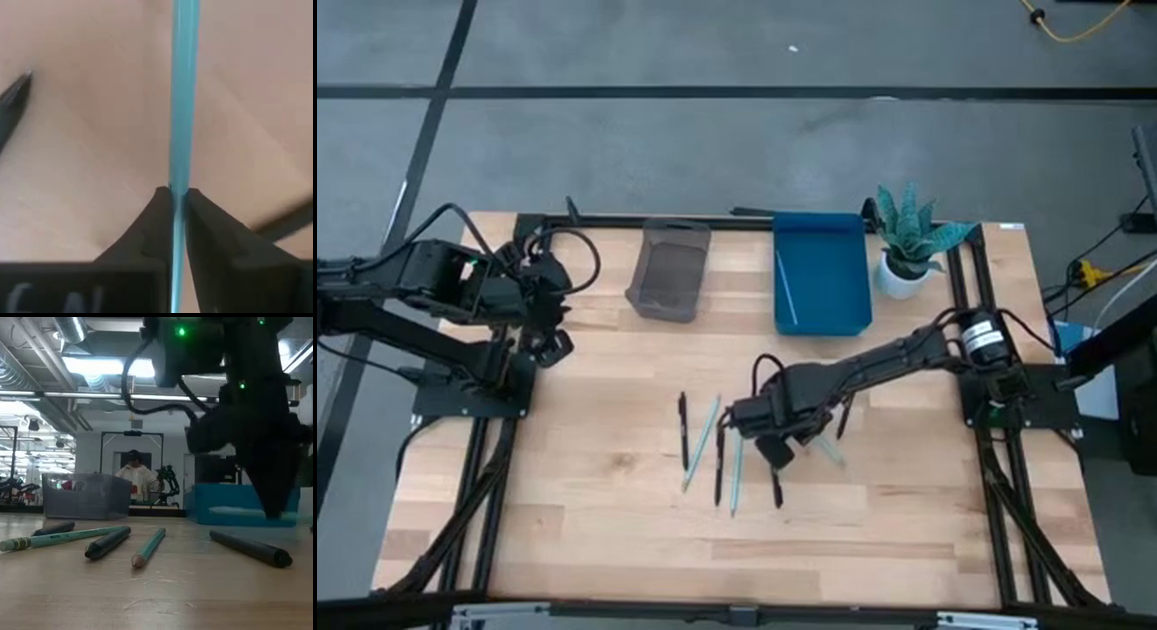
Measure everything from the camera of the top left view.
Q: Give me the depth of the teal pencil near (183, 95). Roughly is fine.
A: about 11 cm
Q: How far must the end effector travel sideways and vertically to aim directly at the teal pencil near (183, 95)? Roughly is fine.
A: right: 0 cm and up: 4 cm
